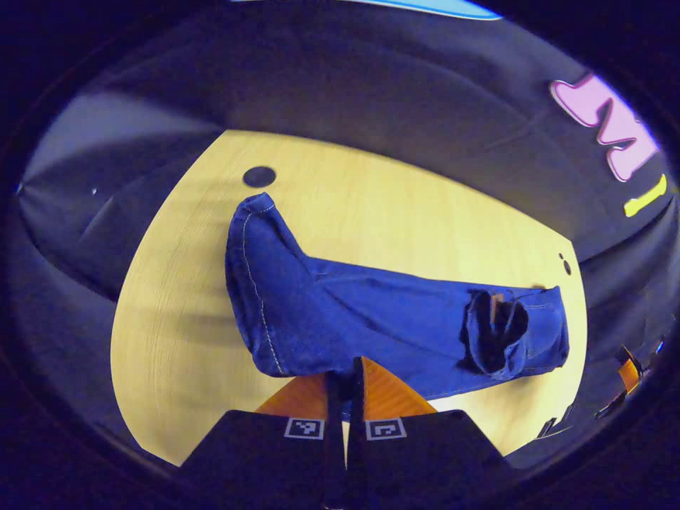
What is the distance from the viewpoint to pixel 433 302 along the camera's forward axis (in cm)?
28.4

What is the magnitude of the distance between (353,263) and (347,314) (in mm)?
78

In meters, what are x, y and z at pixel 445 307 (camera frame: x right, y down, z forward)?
(0.147, 0.082, 0.285)

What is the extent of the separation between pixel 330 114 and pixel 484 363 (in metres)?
0.465

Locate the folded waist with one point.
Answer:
(503, 333)

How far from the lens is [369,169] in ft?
1.213

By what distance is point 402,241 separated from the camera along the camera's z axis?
329 millimetres

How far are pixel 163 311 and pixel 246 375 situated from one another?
0.140 metres

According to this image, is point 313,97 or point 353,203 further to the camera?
point 353,203

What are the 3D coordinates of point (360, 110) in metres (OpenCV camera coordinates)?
(0.027, -0.231, 0.256)

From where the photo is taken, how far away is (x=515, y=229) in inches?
16.19

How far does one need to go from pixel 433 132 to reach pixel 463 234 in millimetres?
206

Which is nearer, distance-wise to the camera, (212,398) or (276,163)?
(212,398)

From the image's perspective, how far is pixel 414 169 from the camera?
0.393 metres

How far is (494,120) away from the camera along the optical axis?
0.671ft

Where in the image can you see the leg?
(319, 319)

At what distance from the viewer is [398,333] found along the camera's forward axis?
25.3 cm

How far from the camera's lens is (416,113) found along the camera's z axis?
24.1cm

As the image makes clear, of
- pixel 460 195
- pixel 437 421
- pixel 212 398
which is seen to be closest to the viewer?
pixel 437 421
